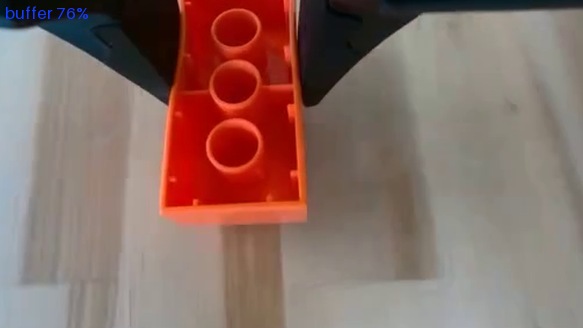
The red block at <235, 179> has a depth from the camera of 8.4 centimetres.
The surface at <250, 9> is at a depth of 9.7 centimetres.
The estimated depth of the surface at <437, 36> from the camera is 13.0 centimetres.
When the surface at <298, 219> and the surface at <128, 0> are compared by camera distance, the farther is the surface at <298, 219>.
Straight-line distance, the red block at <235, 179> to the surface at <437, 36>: 9.1 centimetres.
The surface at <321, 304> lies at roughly 10.1 centimetres from the camera.
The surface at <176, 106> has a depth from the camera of 8.8 centimetres.
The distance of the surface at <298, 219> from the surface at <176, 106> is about 4.2 centimetres.
